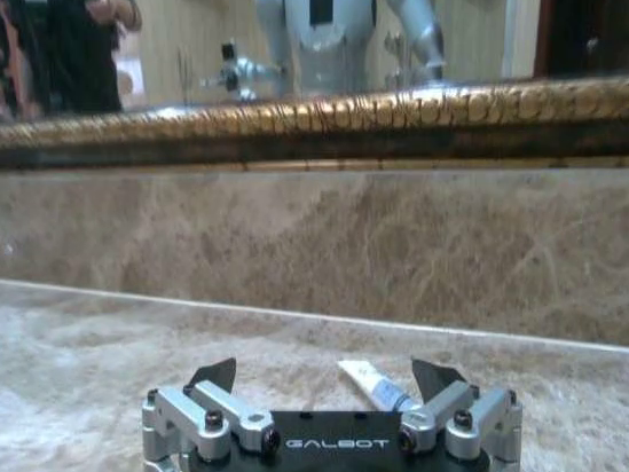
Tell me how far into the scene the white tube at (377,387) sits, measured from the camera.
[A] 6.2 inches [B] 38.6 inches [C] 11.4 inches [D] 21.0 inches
[C]
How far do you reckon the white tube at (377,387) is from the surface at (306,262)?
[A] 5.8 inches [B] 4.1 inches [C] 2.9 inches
[A]
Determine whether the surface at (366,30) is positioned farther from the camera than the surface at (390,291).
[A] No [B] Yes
[B]
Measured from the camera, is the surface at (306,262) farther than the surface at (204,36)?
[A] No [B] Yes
[A]
